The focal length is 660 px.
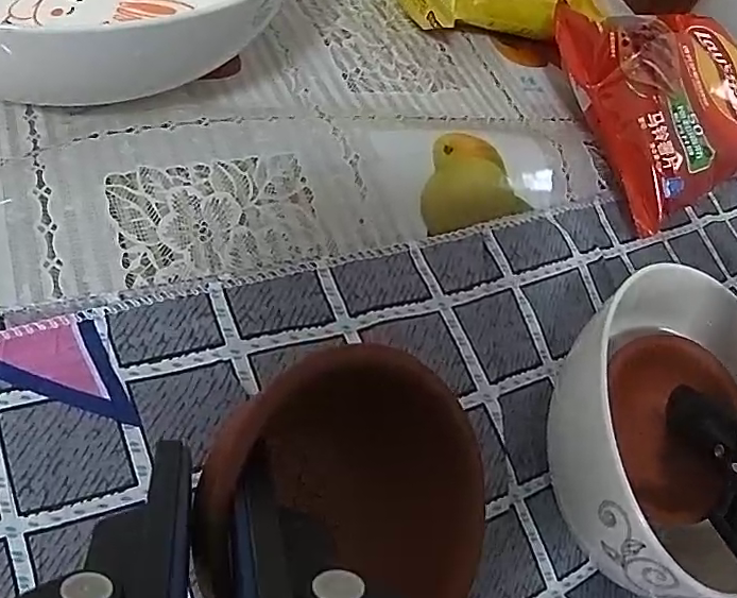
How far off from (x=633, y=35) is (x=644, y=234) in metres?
0.10

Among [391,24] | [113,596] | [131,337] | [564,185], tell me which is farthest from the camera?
[391,24]

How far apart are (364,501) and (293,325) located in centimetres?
10.0

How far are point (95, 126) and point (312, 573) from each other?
0.21 meters

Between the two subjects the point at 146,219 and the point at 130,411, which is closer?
the point at 130,411

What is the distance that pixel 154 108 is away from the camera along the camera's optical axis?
0.25 metres

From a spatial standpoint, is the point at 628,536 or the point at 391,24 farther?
the point at 391,24

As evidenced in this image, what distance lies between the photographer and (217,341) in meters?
0.21

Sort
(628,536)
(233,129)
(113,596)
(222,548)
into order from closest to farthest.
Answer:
(113,596) → (222,548) → (628,536) → (233,129)

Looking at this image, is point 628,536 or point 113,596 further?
point 628,536

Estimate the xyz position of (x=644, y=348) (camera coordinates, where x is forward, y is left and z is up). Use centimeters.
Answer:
(22.8, -10.4, -1.8)

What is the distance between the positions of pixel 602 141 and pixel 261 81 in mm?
177

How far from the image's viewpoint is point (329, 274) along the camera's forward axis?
242mm

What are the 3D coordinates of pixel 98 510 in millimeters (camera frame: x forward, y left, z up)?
(169, 75, -62)

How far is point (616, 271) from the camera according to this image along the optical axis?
30.2cm

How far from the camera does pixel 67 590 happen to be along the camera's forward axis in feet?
0.22

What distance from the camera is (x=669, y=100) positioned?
30.9cm

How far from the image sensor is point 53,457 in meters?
0.17

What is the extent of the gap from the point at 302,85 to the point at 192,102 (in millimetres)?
56

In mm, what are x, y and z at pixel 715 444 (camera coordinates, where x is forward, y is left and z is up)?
(203, -125, -49)

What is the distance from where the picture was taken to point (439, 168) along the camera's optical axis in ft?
0.94

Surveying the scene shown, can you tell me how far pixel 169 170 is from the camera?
23.5 centimetres
